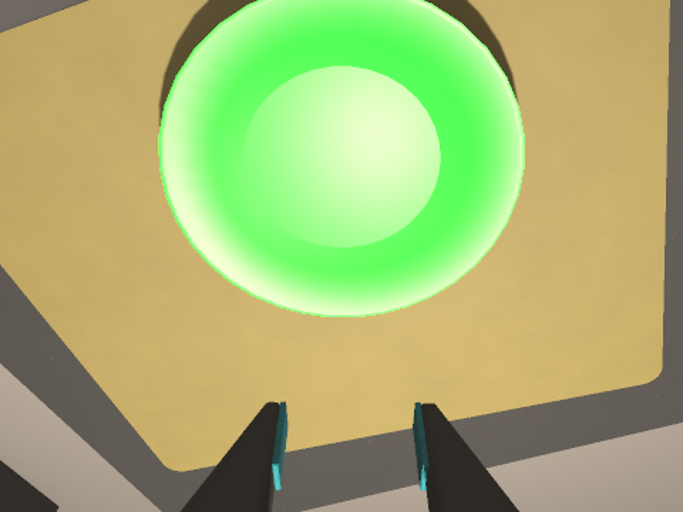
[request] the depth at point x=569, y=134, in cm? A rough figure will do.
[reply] 34 centimetres
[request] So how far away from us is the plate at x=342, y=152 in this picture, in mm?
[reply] 343 millimetres
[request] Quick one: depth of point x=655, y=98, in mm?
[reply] 325 millimetres
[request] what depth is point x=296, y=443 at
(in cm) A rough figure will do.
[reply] 51 centimetres
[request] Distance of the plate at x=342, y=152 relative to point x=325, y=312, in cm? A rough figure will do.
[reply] 11 centimetres
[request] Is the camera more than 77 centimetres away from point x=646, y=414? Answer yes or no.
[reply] no
